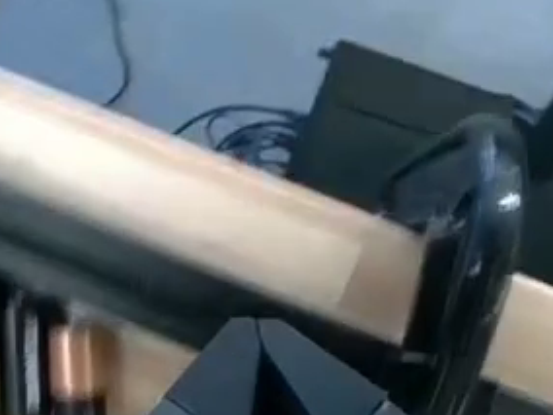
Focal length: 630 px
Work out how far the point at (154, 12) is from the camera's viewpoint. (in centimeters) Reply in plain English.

I'd say 105.2 centimetres.

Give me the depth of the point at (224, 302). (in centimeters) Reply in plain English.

Roughly 14.7 centimetres from the viewpoint.

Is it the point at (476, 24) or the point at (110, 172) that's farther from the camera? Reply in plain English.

The point at (476, 24) is the more distant one.

